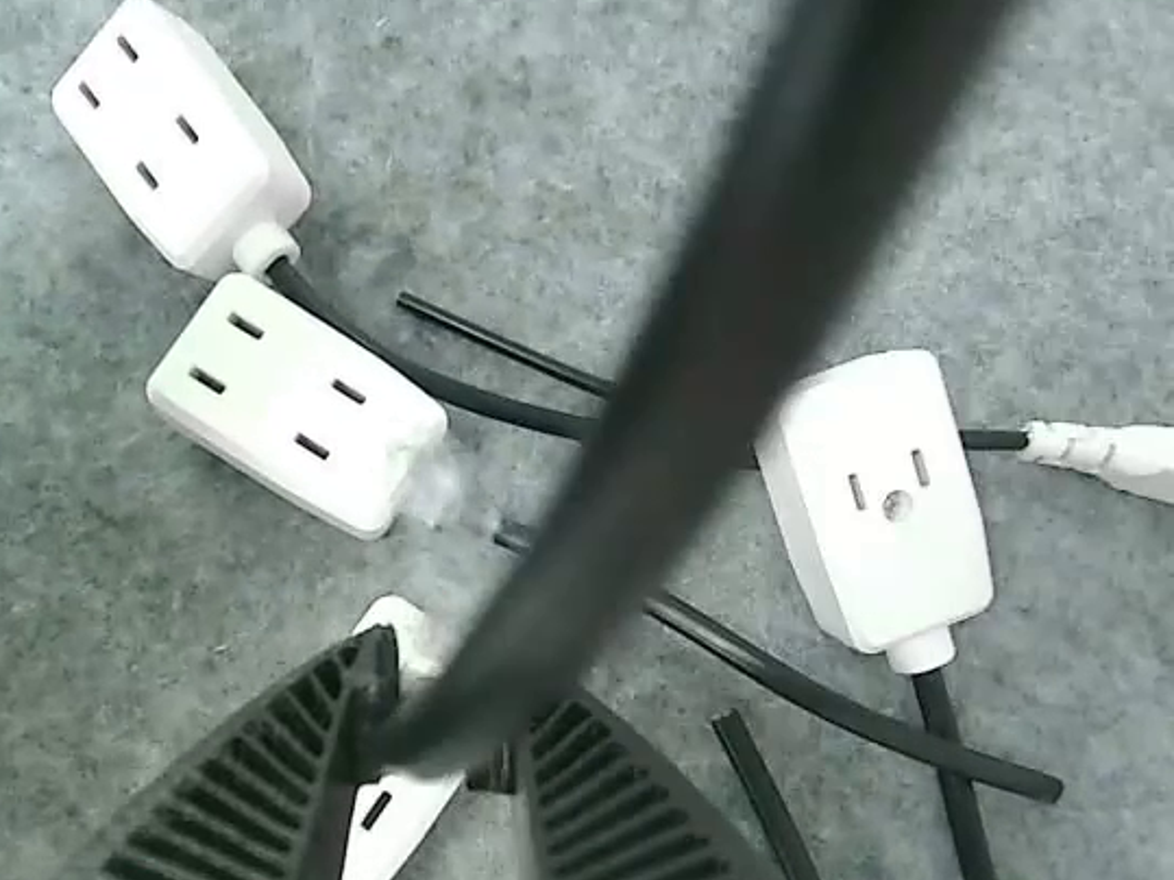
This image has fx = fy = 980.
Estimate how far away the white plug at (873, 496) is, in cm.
18.0
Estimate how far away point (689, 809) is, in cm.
9.7
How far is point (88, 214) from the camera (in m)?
0.205
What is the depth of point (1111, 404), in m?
0.205
